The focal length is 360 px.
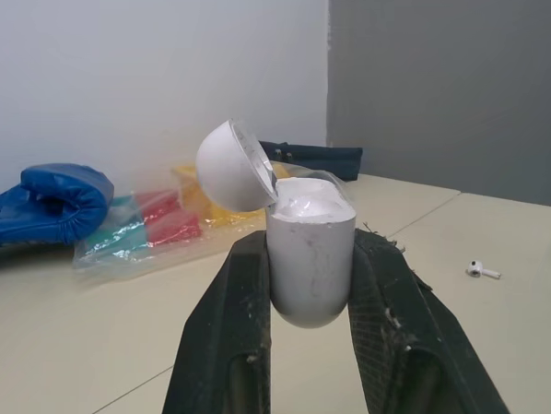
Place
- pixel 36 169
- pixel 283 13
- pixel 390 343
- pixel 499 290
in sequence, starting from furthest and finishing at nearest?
pixel 283 13 → pixel 36 169 → pixel 499 290 → pixel 390 343

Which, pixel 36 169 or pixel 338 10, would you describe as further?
pixel 338 10

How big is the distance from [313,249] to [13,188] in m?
0.561

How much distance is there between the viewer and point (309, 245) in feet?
0.251

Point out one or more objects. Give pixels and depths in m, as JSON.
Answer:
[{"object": "earbud case", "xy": [309, 256], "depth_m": 0.077}]

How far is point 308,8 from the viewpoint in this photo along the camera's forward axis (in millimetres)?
835

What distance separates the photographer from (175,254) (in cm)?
43.6

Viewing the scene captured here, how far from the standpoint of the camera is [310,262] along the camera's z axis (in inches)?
3.05

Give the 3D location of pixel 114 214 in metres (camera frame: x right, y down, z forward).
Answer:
(-0.213, 0.010, 0.475)

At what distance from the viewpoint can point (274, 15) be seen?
77.8 cm

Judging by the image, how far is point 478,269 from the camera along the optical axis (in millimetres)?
372

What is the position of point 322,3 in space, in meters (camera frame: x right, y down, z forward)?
(0.115, -0.491, 0.861)

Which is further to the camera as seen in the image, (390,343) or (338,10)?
(338,10)

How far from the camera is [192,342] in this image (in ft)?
0.200

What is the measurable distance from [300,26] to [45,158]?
610mm

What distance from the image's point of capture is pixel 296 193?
0.274 feet

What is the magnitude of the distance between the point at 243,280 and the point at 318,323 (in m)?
0.024

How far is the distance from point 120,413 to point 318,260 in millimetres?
229
